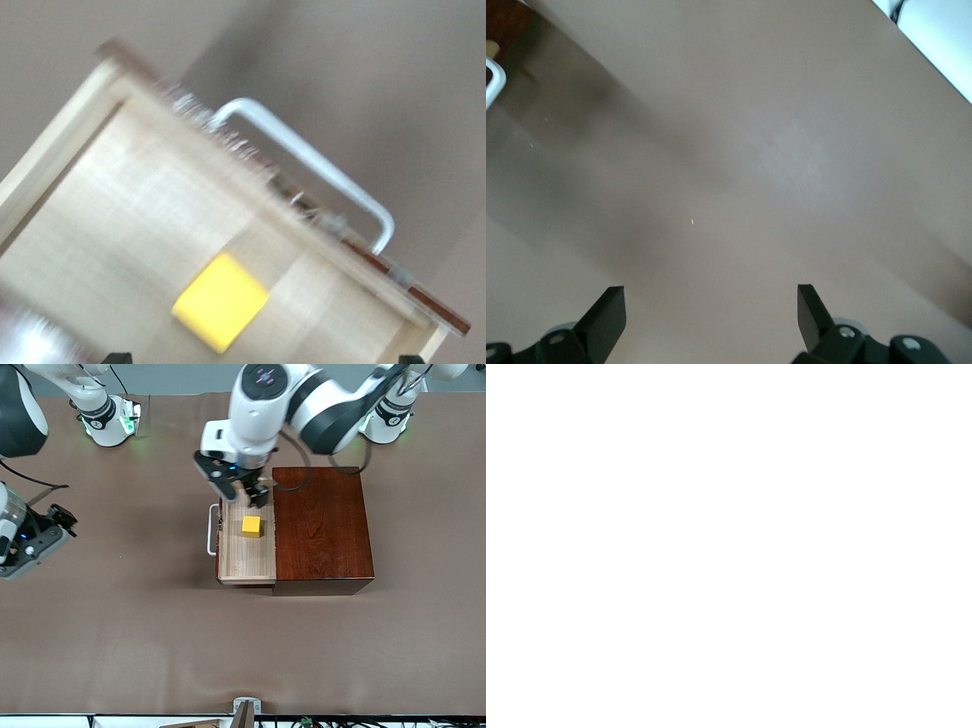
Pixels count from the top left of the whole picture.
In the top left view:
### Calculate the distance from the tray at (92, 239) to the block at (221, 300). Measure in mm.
104mm

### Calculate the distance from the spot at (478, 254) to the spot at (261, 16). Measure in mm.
360mm

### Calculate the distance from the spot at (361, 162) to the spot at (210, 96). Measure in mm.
178mm

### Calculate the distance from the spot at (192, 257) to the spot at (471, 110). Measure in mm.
359mm

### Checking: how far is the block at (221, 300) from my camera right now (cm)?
32.1cm

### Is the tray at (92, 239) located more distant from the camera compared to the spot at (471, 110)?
no

